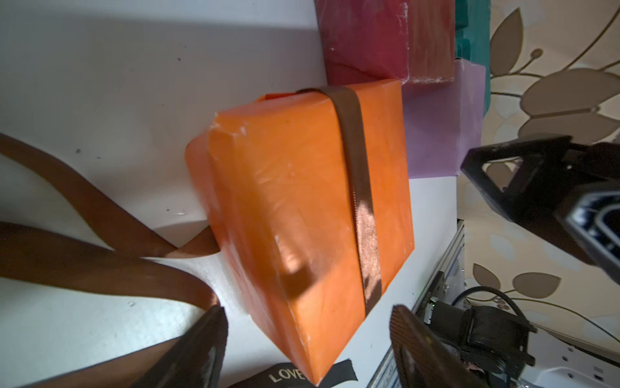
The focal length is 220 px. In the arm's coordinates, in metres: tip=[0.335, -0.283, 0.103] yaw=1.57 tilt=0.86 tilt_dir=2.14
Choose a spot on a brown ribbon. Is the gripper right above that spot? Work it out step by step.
Brown ribbon: at (341, 94)
Going straight down, the gripper lands at: (295, 307)
Error right in the picture ≈ 0.027 m
Error up in the picture ≈ 0.097 m
Picture right, in the arm's axes = (cos(yaw), sin(yaw)) = (cos(1.57), sin(1.57)) = (0.001, 1.000)
Picture up, in the arm's axes = (-sin(yaw), cos(yaw)) = (-1.000, 0.001)
Move = error right × picture right + error up × picture up = 0.027 × (0.001, 1.000) + 0.097 × (-1.000, 0.001) = (-0.097, 0.027) m
Target = tip + move = (0.335, -0.283) + (-0.097, 0.027) = (0.238, -0.256) m
Distance to move = √((-0.097)² + 0.027²) = 0.101 m
Lined up (within 0.02 m)? 0.101 ≥ 0.02, so no
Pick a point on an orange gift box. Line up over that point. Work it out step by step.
Orange gift box: at (265, 160)
Going straight down, the gripper lands at: (295, 307)
Error right in the picture ≈ -0.014 m
Error up in the picture ≈ 0.064 m
Picture right, in the arm's axes = (cos(yaw), sin(yaw)) = (cos(1.57), sin(1.57)) = (0.001, 1.000)
Picture up, in the arm's axes = (-sin(yaw), cos(yaw)) = (-1.000, 0.001)
Move = error right × picture right + error up × picture up = -0.014 × (0.001, 1.000) + 0.064 × (-1.000, 0.001) = (-0.064, -0.014) m
Target = tip + move = (0.335, -0.283) + (-0.064, -0.014) = (0.271, -0.297) m
Distance to move = √((-0.064)² + (-0.014)²) = 0.066 m
Lined up before the move (within 0.02 m)? 0.066 ≥ 0.02, so no
